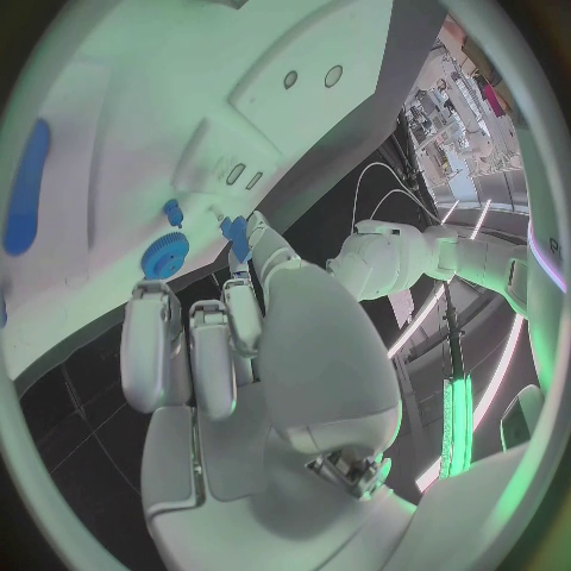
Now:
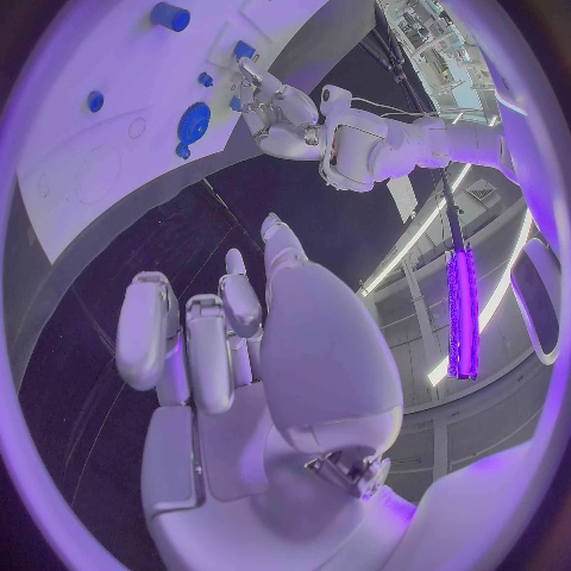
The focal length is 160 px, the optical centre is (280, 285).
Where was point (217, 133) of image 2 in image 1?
[202, 253]
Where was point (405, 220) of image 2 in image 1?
[401, 325]
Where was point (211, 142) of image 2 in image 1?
[194, 261]
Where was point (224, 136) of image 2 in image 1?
[212, 252]
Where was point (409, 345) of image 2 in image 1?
[398, 440]
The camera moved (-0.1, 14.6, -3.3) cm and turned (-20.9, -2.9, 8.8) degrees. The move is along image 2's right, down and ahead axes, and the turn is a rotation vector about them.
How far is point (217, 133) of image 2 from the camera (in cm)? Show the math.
Match in image 1: (202, 253)
Lens distortion: too large to triangulate
Depth ~ 27.2 cm
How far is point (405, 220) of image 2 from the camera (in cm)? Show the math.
Match in image 1: (401, 325)
Lens distortion: too large to triangulate
Depth ~ 99.8 cm
